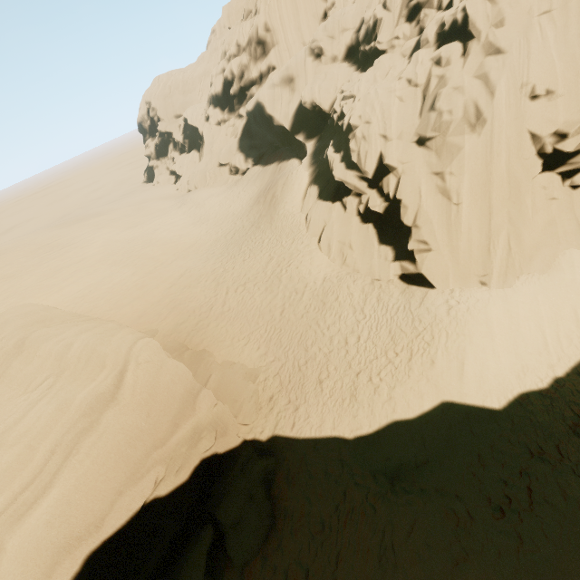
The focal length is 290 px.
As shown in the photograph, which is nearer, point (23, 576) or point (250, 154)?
point (23, 576)

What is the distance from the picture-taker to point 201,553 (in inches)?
316

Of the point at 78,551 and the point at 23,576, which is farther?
the point at 78,551

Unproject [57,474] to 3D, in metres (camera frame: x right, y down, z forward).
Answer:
(-5.70, 4.53, 7.12)

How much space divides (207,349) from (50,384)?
21.0 ft

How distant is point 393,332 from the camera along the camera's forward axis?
11.6 meters

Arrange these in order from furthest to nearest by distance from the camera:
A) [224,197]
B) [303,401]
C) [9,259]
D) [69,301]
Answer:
[224,197], [9,259], [69,301], [303,401]

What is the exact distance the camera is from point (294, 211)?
20844 mm

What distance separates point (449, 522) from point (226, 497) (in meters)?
6.40

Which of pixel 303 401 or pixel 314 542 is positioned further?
pixel 303 401

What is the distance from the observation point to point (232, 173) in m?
37.8

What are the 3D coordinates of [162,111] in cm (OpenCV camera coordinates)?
(-2227, -3114, 5072)

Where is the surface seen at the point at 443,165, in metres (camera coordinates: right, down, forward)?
(6.79, -5.51, 12.83)

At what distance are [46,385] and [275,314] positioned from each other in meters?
9.22

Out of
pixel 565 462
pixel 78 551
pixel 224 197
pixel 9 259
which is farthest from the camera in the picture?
pixel 224 197

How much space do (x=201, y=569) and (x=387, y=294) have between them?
1127 centimetres

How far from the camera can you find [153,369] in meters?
9.39

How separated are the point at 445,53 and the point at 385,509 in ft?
63.0

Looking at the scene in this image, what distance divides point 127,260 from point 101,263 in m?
1.99

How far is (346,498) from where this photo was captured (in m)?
8.66

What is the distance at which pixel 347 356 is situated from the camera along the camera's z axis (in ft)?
38.6

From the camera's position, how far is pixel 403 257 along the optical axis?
1332cm

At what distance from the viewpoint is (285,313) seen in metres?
14.8
